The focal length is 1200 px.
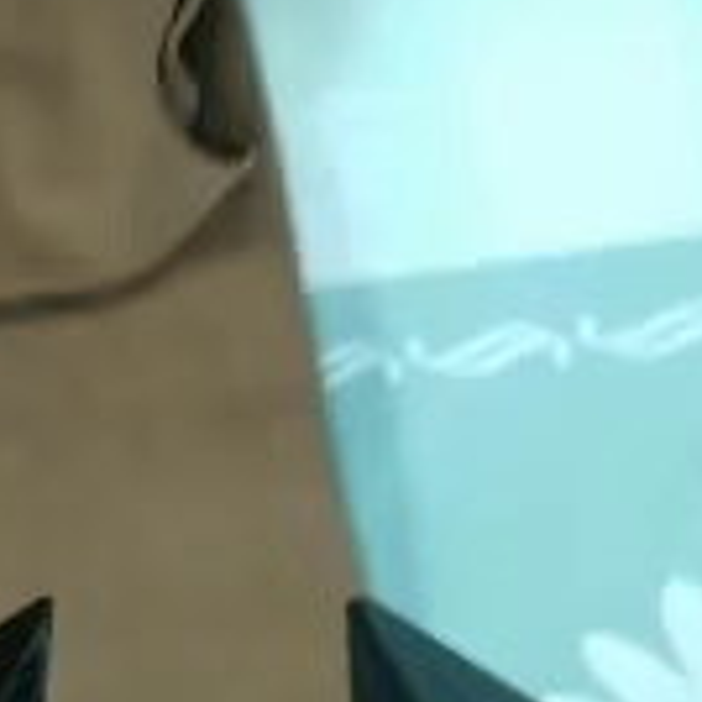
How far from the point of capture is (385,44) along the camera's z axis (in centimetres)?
24.2

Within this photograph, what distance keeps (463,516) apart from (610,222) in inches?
3.04

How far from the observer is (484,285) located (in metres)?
0.26

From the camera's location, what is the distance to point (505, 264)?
254 millimetres

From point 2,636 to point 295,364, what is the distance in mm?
121

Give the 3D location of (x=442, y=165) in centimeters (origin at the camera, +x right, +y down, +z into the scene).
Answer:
(1.8, -3.7, 24.9)

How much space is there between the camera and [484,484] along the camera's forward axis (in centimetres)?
27.6

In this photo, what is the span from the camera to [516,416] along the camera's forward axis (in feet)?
0.88

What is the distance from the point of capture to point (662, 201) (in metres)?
0.24

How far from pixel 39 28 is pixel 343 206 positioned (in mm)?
75

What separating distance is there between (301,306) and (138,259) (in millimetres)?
38

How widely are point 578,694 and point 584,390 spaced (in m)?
0.08

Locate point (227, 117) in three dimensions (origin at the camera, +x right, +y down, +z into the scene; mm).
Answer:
(-25, -48, 249)

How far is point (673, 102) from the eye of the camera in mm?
232

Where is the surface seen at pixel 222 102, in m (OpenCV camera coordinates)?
(-0.026, -0.051, 0.249)

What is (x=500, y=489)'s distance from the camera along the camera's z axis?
0.28 m

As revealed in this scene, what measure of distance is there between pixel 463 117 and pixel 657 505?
9.3cm

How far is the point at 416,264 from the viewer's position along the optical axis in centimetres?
25.9
